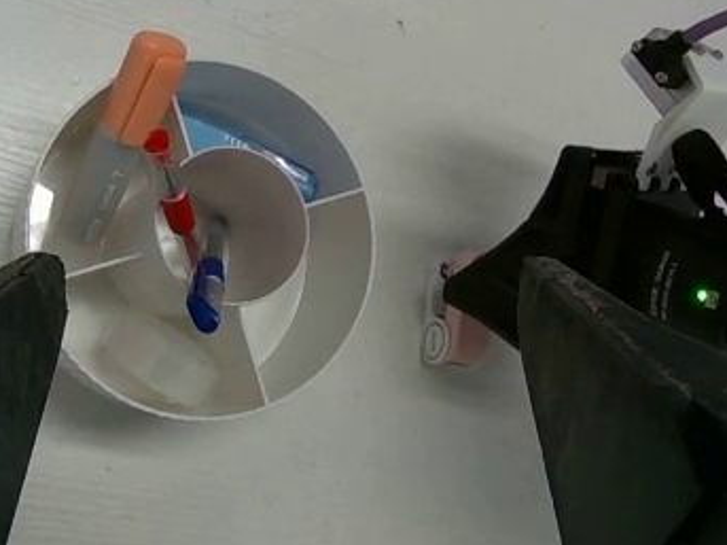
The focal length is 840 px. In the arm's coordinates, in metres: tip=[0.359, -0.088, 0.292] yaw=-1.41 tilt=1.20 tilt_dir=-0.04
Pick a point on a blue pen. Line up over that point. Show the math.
Blue pen: pixel (208, 280)
Going straight down, the gripper lands at: (34, 354)
Error right in the picture ≈ 0.032 m
Error up in the picture ≈ 0.018 m
Picture right, in the arm's axes = (cos(yaw), sin(yaw)) = (cos(-1.41), sin(-1.41)) = (0.160, -0.987)
Picture up, in the arm's axes = (-sin(yaw), cos(yaw)) = (0.987, 0.160)
Move = error right · picture right + error up · picture up = 0.032 · (0.160, -0.987) + 0.018 · (0.987, 0.160) = (0.023, -0.029) m
Goal = tip + move = (0.359, -0.088) + (0.023, -0.029) = (0.382, -0.117) m
Length of the move = √(0.023² + (-0.029)²) = 0.037 m
Already lined up (within 0.02 m)? 0.037 ≥ 0.02, so no
